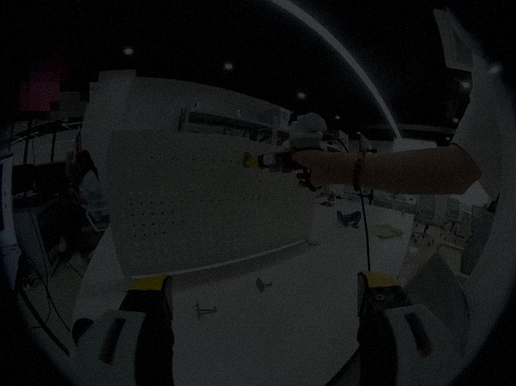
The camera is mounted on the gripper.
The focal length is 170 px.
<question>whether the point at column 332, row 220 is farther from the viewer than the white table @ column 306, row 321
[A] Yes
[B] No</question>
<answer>A</answer>
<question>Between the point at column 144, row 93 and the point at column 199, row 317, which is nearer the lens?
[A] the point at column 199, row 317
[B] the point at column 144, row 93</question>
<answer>A</answer>
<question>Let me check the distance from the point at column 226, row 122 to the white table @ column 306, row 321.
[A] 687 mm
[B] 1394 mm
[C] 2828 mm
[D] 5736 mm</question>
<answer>C</answer>
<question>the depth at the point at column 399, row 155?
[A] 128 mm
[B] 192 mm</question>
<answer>B</answer>
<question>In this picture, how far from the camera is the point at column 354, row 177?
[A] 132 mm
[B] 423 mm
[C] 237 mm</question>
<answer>C</answer>
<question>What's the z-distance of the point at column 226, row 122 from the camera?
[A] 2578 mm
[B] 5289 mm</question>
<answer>A</answer>
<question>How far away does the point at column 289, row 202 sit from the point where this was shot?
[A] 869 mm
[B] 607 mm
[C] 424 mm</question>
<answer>B</answer>
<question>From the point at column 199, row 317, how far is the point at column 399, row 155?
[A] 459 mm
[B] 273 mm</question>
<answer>A</answer>
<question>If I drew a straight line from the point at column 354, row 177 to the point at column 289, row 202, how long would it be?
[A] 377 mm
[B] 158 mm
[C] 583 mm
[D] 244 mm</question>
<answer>A</answer>
